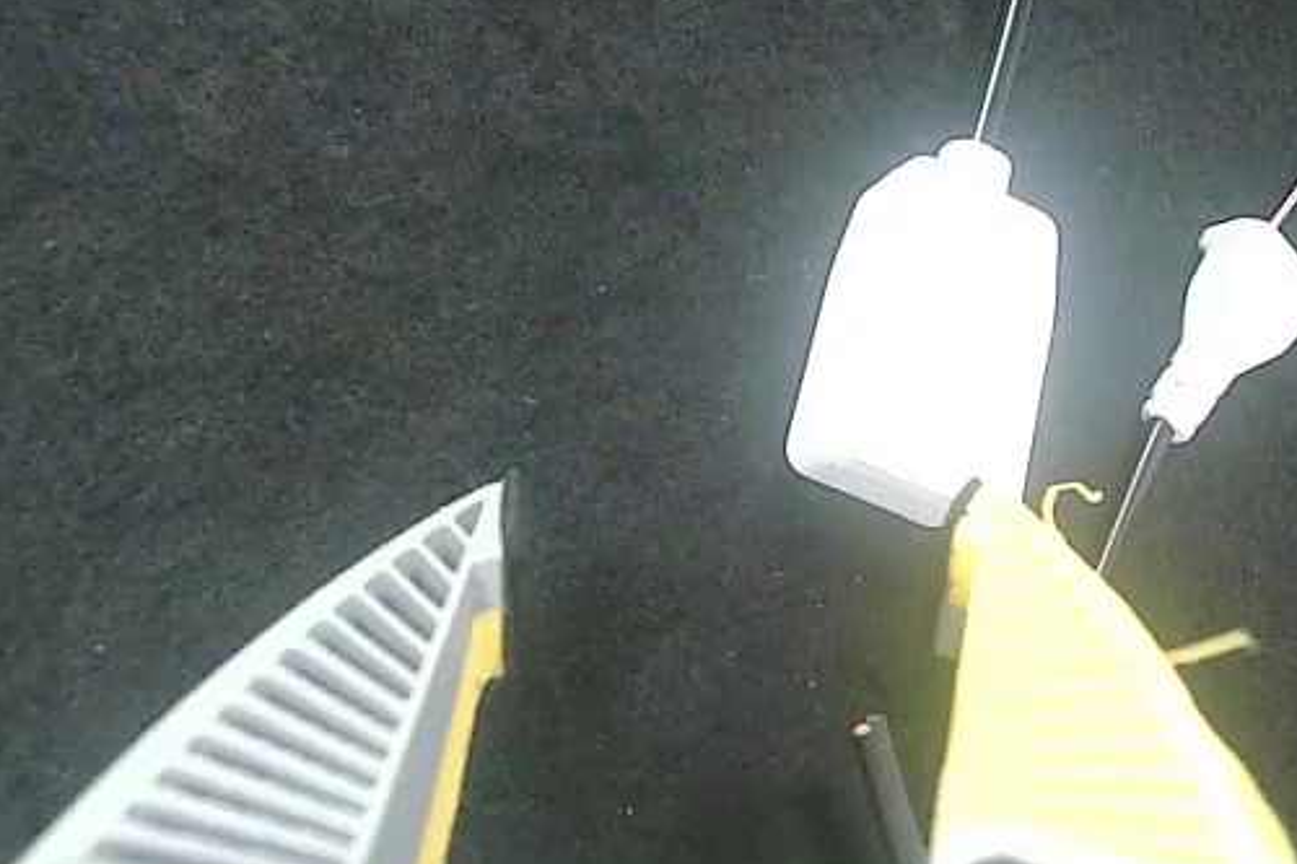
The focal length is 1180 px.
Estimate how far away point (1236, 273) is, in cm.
20.6
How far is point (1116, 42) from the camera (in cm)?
22.0
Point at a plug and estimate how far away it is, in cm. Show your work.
Position in the image: (1256, 294)
Opposite edges: (1199, 267), (1274, 356)
Apparent size = √((1274 − 1199)² + (356 − 267)²) = 116 px
True size ≈ 2.0 cm
Distance = focal length × true size / apparent size = 1180 × 2.0 / 116 = 20.3 cm
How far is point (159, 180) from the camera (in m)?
0.156
